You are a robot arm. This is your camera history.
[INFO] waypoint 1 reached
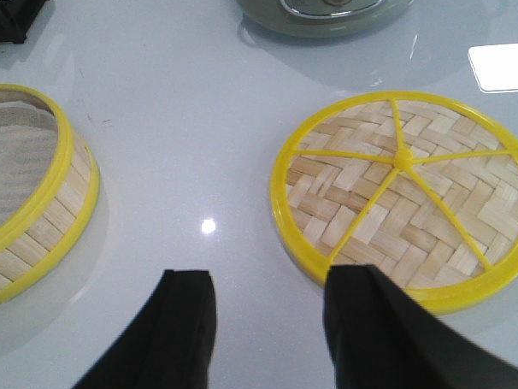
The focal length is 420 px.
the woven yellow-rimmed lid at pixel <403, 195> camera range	33.0 cm
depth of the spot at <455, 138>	36.3 cm
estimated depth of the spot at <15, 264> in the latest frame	34.2 cm
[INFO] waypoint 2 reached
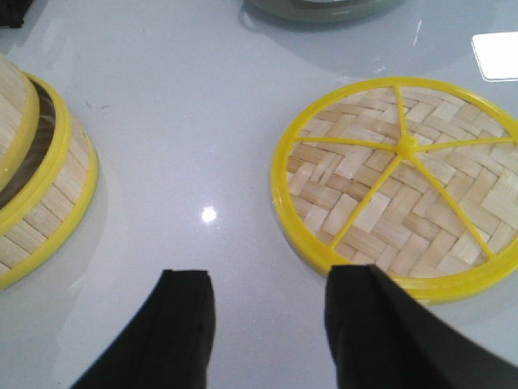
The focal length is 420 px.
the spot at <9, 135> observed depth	30.7 cm
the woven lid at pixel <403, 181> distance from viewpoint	32.5 cm
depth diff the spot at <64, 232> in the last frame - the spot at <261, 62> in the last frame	-10.9 cm
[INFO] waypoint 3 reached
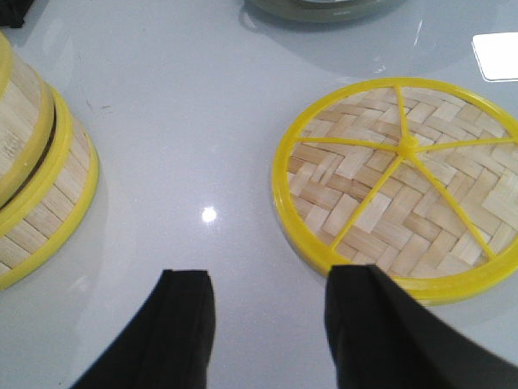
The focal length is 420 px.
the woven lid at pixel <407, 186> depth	32.3 cm
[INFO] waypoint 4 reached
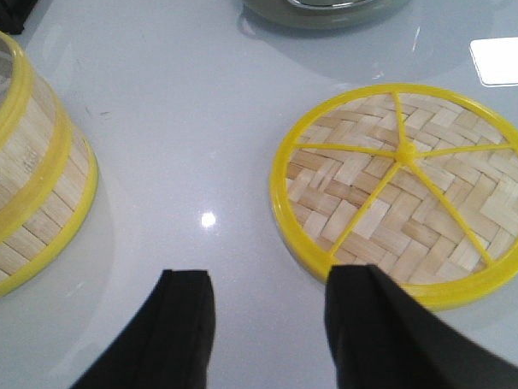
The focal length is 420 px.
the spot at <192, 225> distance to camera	37.4 cm
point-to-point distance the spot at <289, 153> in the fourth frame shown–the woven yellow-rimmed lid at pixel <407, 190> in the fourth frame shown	10.8 cm
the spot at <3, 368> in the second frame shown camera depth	32.2 cm
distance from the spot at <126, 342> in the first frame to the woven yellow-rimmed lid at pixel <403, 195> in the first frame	28.5 cm
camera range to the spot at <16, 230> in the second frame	33.0 cm
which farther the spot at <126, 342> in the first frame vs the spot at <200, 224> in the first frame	the spot at <200, 224> in the first frame
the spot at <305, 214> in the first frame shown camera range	34.6 cm
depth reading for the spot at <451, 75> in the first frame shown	44.9 cm
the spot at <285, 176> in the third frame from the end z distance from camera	36.2 cm
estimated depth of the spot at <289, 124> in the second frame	42.2 cm
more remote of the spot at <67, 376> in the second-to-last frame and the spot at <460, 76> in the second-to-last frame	the spot at <460, 76> in the second-to-last frame
